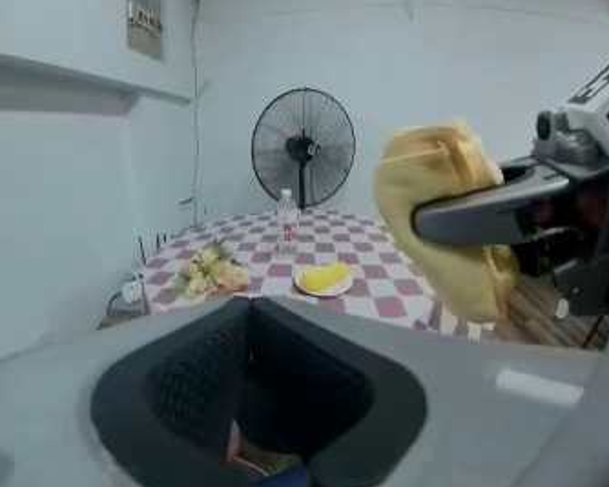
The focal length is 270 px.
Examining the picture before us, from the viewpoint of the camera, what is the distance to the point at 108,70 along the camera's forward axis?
0.89 m

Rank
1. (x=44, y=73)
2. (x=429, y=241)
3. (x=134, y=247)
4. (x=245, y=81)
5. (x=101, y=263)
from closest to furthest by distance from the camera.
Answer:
(x=429, y=241) → (x=44, y=73) → (x=101, y=263) → (x=134, y=247) → (x=245, y=81)

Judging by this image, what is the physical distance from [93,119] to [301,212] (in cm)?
120.7

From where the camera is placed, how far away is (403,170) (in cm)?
18.3

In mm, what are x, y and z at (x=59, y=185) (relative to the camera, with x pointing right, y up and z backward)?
(-1061, 192, -895)

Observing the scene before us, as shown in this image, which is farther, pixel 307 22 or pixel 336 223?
pixel 307 22

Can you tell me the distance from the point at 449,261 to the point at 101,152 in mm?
1558

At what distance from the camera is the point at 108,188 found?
1.24m

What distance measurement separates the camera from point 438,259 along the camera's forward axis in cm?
19.9

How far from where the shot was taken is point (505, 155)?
2.11 metres

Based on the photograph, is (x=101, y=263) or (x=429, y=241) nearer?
(x=429, y=241)

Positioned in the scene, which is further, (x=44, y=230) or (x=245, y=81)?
(x=245, y=81)

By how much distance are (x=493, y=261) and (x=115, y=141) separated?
1.68 meters

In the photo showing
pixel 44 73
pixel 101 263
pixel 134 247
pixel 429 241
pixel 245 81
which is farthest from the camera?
pixel 245 81

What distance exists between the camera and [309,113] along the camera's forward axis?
178.7 centimetres

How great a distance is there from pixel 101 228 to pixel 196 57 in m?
1.62

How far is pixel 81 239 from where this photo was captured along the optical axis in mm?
1082

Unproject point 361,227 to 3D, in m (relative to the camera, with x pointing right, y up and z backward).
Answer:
(0.251, 0.067, -1.225)

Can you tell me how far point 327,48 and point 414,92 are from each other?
781 millimetres

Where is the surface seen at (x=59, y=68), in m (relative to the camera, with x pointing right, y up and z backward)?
(-0.929, 0.618, -0.636)

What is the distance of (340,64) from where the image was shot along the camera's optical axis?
185.1 centimetres

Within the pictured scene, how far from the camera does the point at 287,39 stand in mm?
1767

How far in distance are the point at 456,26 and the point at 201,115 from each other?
229.6 centimetres
